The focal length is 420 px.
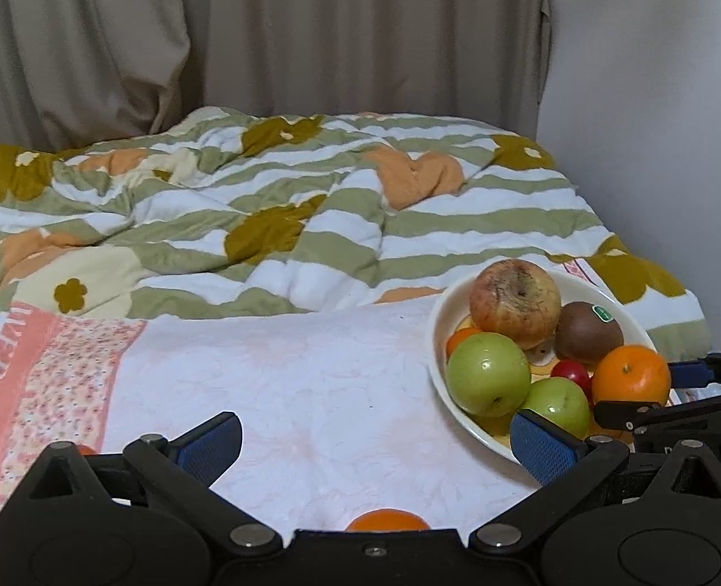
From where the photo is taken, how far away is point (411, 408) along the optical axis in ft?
0.972

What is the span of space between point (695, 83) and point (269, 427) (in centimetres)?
97.7

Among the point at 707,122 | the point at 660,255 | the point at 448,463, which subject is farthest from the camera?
the point at 660,255

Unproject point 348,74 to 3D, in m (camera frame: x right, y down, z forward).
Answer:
(-0.044, -0.716, 1.243)

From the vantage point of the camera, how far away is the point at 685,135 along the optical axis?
65.0 centimetres

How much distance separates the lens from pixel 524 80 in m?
1.181

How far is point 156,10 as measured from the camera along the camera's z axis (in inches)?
34.62

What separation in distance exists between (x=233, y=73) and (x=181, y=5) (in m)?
0.311

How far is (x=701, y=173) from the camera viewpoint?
62.7 centimetres

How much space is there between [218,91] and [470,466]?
1326 millimetres

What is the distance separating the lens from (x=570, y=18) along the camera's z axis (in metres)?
0.922

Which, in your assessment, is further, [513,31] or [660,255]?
[513,31]

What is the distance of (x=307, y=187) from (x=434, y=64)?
0.753 m

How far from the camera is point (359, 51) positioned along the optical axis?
1175mm

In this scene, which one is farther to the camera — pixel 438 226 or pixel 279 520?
pixel 438 226

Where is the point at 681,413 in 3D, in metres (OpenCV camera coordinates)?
(0.161, 0.058, 0.158)

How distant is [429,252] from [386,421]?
49.4 centimetres

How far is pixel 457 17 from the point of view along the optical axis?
1132 millimetres

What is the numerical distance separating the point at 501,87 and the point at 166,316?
4.267ft

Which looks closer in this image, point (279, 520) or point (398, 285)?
point (279, 520)

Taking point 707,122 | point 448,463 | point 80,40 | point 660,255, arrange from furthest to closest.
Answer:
point 80,40 > point 660,255 > point 707,122 > point 448,463

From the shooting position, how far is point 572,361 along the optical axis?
28.3cm

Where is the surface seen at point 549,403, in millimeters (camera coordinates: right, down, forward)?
(119, 68, 238)
